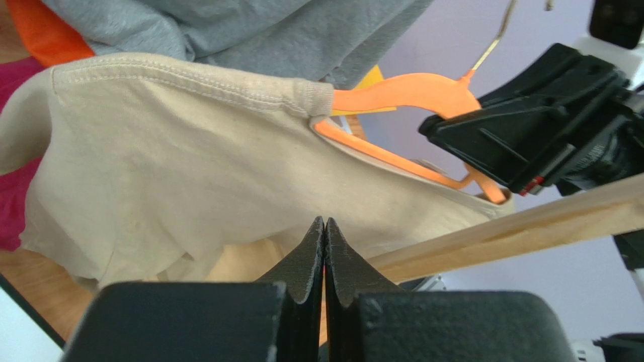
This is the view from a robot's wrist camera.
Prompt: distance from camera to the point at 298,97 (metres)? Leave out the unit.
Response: 0.18

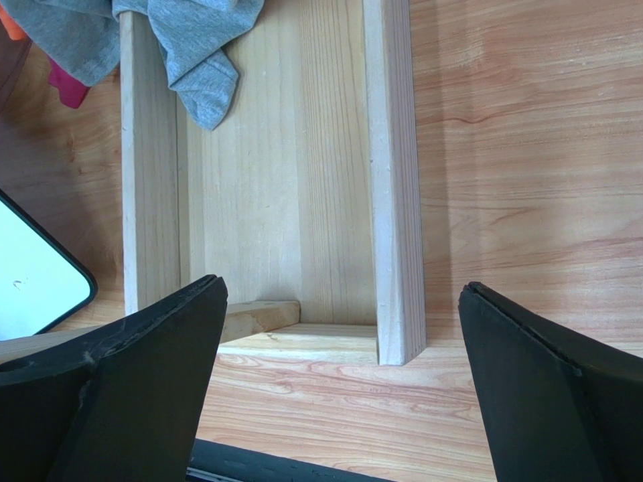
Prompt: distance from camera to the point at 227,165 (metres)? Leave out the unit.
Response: 0.37

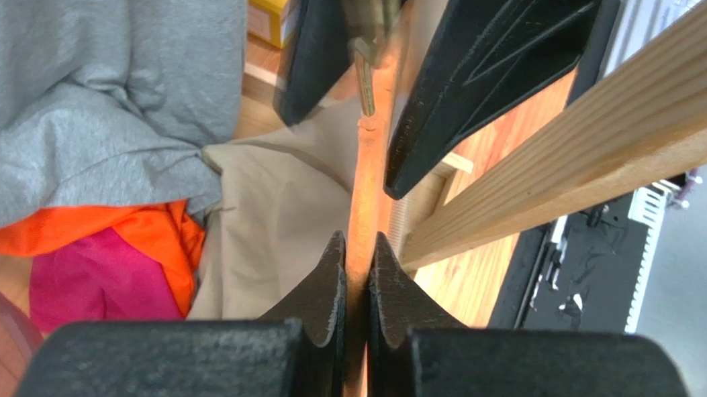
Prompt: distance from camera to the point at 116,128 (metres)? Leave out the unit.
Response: 0.37

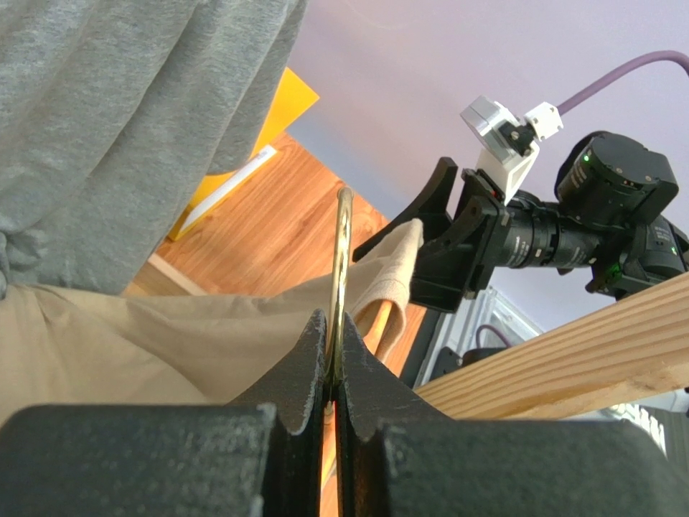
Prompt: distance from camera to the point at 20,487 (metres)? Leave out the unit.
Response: 0.03

